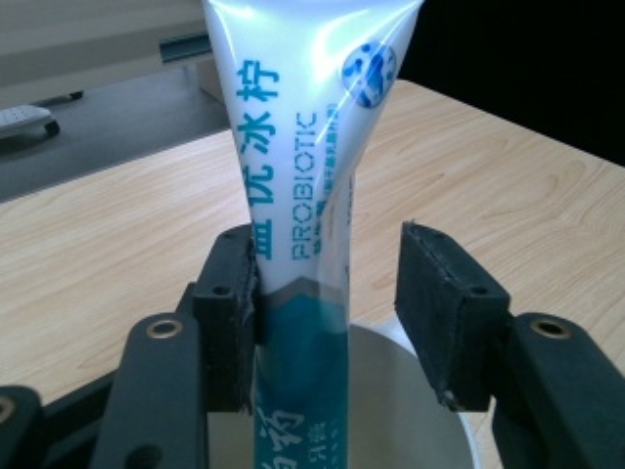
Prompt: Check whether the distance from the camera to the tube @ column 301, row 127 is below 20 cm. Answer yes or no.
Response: Yes

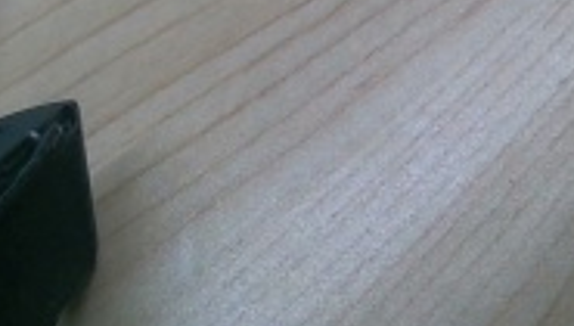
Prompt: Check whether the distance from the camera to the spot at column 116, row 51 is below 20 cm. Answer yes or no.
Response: Yes

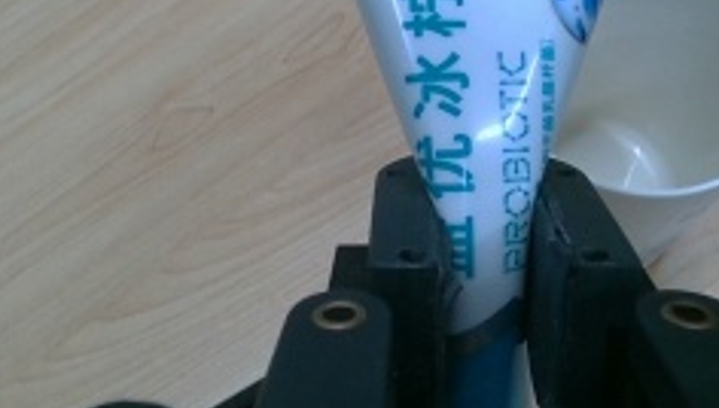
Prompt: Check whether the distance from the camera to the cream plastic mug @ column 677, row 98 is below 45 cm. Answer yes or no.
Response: Yes

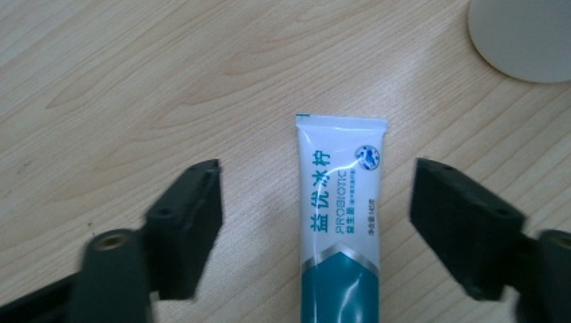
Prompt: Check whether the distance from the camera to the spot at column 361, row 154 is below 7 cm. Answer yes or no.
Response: No

